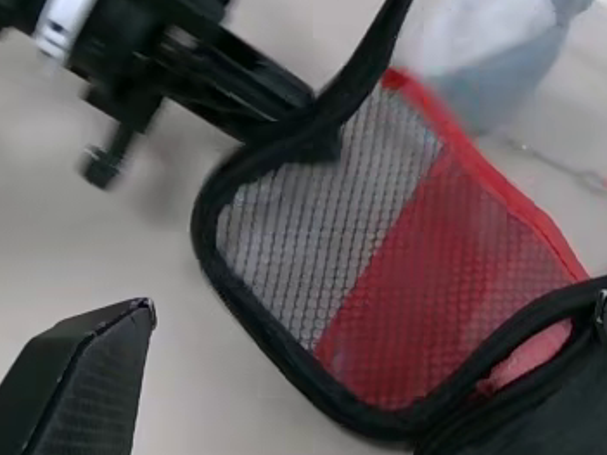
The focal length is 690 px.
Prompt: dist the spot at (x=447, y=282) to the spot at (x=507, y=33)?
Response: approx 12.3 cm

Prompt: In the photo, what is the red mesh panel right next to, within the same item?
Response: The red mesh panel is right next to a grey mesh panel.

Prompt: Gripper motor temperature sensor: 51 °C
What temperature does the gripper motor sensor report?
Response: The gripper motor sensor reports 51 °C.

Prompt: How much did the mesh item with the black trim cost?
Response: I can't tell what it cost from the photo.

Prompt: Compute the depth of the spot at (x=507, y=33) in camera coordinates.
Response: 30.2 cm from the camera.

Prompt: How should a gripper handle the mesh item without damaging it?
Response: Hold it gently by its thicker edging and avoid snagging or pulling hard on the mesh.

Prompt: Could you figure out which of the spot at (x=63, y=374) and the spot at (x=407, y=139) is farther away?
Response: I think the spot at (x=407, y=139).

